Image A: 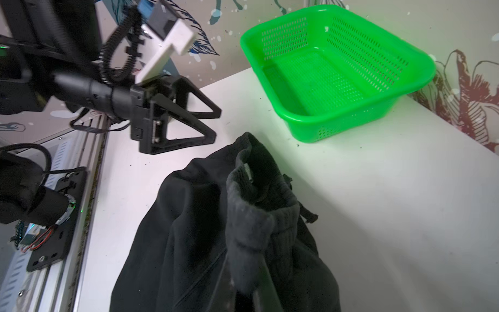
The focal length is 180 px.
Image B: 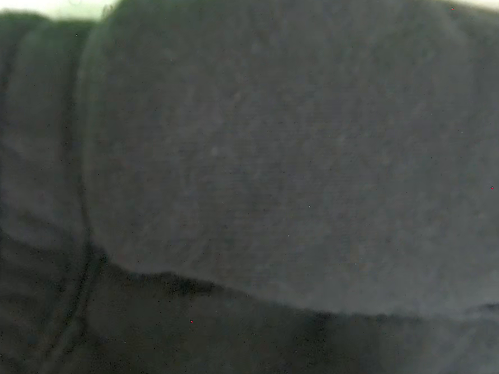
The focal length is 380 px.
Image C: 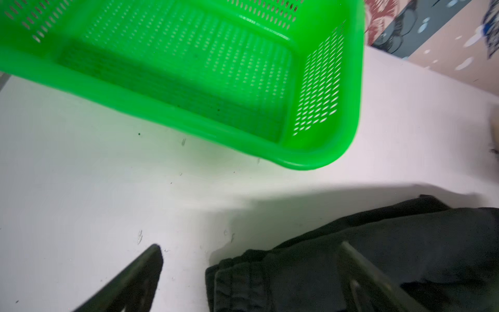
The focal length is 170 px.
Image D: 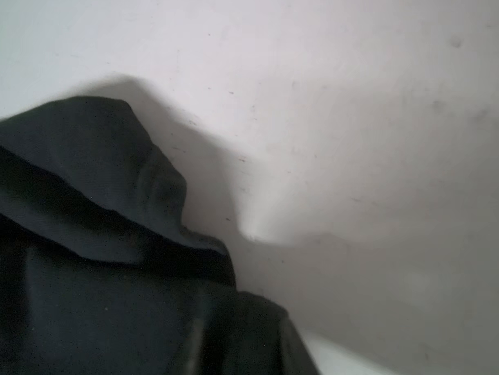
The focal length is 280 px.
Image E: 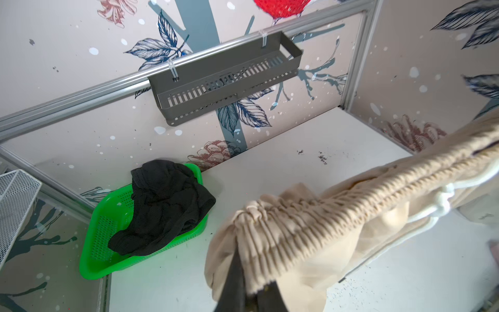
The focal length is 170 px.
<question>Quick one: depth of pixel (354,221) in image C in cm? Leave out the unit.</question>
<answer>23.2</answer>
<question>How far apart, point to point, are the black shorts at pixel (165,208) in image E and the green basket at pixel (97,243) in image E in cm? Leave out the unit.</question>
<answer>20.8</answer>
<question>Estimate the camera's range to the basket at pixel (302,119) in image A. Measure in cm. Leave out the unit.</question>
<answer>28.4</answer>
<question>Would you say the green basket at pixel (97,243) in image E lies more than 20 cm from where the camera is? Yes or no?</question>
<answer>yes</answer>
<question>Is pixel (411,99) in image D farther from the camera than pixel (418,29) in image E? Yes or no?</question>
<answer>no</answer>
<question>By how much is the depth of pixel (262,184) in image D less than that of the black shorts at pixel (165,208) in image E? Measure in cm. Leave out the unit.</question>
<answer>48.0</answer>
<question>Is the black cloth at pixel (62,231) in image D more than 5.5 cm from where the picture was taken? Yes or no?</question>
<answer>yes</answer>
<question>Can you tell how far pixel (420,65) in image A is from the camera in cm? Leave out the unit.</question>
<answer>30.7</answer>
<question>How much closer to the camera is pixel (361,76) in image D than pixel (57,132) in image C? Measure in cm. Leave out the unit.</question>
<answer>8.1</answer>
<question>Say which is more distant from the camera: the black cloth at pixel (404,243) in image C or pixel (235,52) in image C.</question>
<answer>pixel (235,52) in image C</answer>
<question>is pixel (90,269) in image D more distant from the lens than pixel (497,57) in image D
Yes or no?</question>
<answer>yes</answer>
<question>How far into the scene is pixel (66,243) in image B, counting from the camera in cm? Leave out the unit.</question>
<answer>8.0</answer>
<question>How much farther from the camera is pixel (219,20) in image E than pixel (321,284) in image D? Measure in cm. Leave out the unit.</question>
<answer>37.9</answer>
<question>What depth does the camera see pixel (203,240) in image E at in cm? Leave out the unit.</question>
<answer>57.6</answer>
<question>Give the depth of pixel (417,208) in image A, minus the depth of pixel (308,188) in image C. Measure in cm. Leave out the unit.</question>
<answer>3.7</answer>
